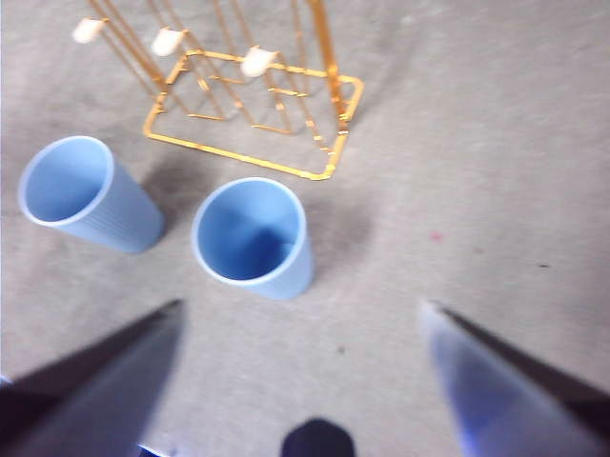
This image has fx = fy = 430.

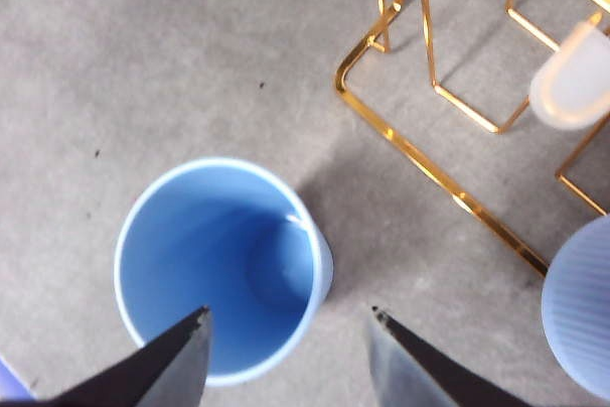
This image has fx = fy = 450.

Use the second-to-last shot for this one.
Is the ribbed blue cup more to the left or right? left
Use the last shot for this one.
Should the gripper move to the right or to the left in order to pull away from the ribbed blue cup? left
